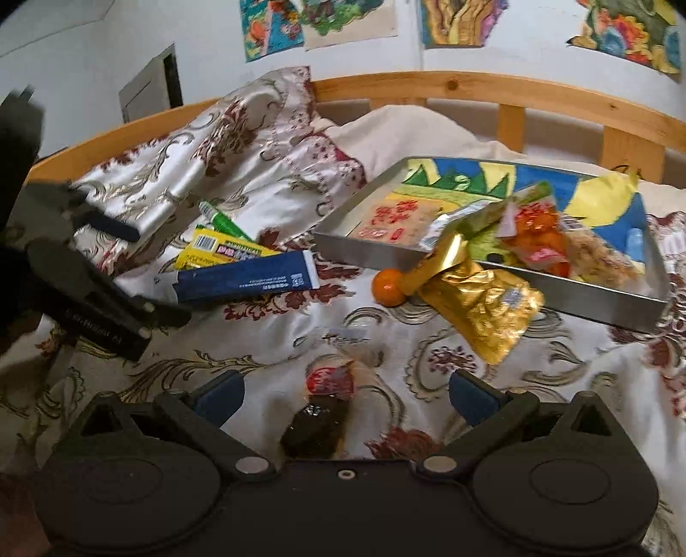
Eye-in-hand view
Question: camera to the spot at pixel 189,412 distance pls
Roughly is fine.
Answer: 3 inches

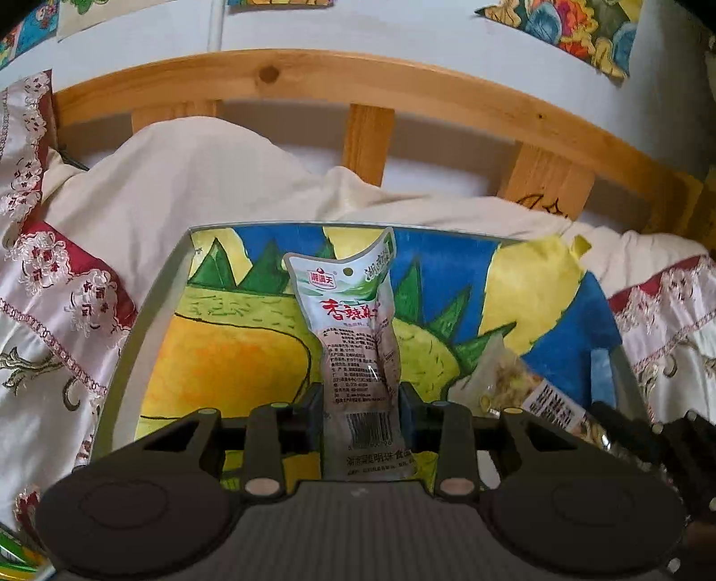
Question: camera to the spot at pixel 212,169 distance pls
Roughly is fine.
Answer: 11 inches

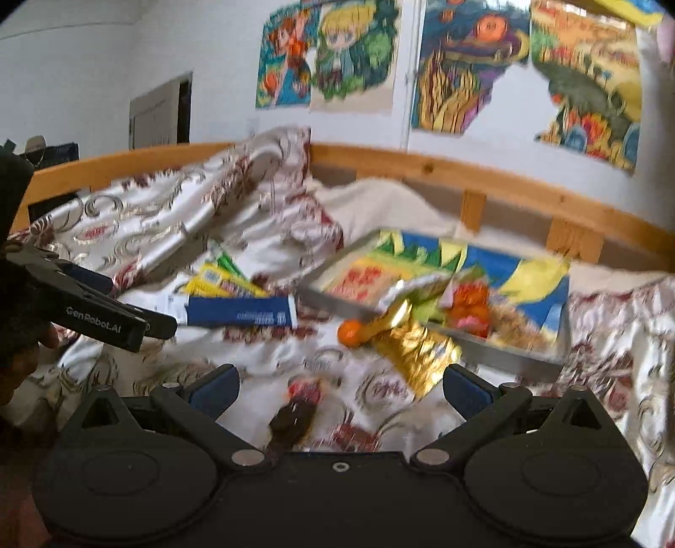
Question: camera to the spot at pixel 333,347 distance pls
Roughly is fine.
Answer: 14 inches

